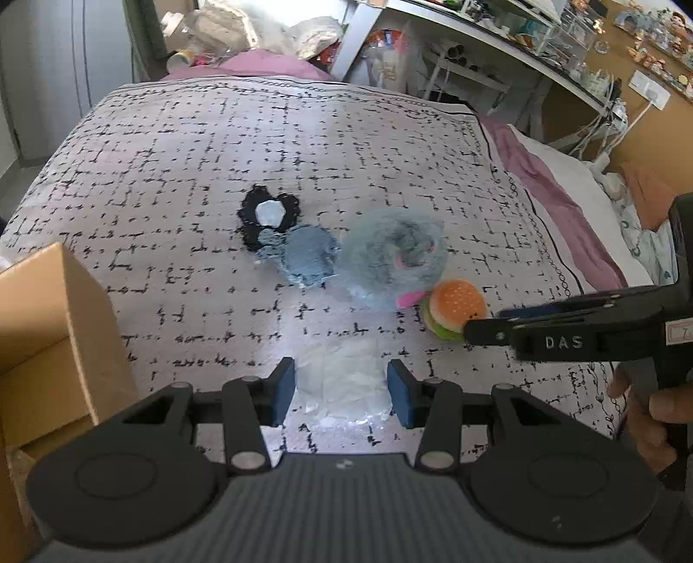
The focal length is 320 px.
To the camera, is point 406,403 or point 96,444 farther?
point 406,403

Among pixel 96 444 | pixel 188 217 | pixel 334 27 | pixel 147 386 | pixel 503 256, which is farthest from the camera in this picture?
pixel 334 27

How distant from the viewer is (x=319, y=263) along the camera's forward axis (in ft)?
0.870

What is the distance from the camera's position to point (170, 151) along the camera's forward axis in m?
0.349

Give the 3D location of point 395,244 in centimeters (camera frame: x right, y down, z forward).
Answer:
(3.8, -3.3, 23.6)

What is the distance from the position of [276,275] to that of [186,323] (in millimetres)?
87

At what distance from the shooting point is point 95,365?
0.126 meters

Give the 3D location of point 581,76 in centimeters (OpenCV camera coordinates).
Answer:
(78.8, -70.4, 67.0)

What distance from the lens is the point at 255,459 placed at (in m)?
0.060

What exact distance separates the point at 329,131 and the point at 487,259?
285 millimetres

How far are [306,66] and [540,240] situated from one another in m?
0.607

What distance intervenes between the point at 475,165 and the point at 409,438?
0.449m

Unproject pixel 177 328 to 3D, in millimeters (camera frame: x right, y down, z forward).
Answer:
(-132, 31, 233)

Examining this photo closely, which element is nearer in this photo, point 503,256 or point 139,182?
point 139,182

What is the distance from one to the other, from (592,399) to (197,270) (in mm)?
434

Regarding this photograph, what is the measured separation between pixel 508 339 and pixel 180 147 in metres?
0.421

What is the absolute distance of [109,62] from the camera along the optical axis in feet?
2.312

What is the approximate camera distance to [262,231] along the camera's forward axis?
0.284 metres

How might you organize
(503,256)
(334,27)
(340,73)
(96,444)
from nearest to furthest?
(96,444)
(503,256)
(334,27)
(340,73)

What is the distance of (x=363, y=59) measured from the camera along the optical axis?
0.842 meters

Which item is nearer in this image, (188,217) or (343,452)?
(343,452)

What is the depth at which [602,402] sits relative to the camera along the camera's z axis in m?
0.269

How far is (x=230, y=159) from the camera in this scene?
36.1 cm
